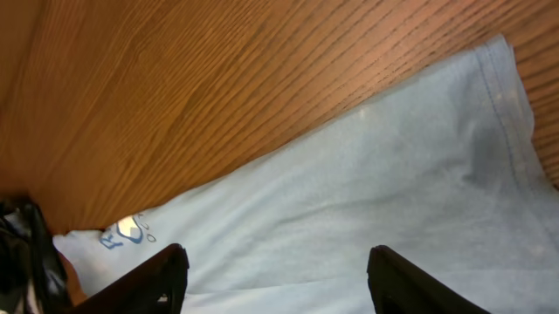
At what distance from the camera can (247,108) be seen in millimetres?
279

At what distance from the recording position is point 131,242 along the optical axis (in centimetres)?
43.3

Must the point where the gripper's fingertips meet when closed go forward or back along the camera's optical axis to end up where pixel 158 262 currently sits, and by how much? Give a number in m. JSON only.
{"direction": "back", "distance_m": 0.019}

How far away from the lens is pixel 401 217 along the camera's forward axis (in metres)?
0.233

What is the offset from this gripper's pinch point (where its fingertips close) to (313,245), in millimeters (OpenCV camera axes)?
(36, 54, 185)

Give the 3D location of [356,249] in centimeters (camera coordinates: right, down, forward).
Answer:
(7.3, 8.5, 25.8)

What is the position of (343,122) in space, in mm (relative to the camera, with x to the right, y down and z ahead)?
(56, -28, 236)

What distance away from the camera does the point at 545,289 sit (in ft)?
0.648

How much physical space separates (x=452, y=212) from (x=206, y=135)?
242 mm

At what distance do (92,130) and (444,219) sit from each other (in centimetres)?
45.6

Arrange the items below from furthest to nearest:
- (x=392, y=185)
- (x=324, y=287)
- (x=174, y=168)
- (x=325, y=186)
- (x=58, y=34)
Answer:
(x=58, y=34), (x=174, y=168), (x=324, y=287), (x=325, y=186), (x=392, y=185)

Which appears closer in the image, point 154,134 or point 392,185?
point 392,185

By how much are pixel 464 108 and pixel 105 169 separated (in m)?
0.453

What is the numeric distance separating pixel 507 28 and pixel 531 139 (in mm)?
73

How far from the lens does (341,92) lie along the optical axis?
9.16 inches

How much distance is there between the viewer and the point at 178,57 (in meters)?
0.305

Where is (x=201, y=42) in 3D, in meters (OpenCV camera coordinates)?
(-0.077, -0.115, 0.286)

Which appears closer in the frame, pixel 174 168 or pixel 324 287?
pixel 324 287

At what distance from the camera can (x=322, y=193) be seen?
0.261 metres

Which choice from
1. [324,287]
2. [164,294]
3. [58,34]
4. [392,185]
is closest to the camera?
[164,294]

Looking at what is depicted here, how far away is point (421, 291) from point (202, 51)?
0.936ft

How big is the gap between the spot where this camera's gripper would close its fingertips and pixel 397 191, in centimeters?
16.7

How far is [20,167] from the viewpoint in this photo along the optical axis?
22.28 inches

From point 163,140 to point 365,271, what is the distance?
26.8cm

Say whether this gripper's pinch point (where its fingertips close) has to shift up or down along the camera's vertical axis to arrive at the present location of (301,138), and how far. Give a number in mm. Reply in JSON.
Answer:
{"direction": "up", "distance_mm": 51}

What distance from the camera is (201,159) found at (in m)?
0.324

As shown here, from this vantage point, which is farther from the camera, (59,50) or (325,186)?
(59,50)
